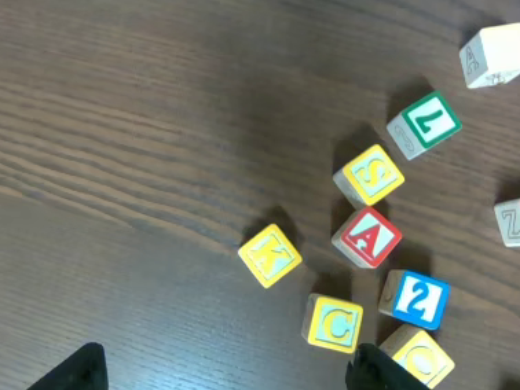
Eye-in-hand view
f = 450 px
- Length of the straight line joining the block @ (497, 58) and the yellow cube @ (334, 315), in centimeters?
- 19.8 cm.
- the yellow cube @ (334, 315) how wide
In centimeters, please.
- 3.4 cm.
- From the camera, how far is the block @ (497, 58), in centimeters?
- 29.0 cm.
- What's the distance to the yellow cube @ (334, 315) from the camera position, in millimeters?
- 275 mm.
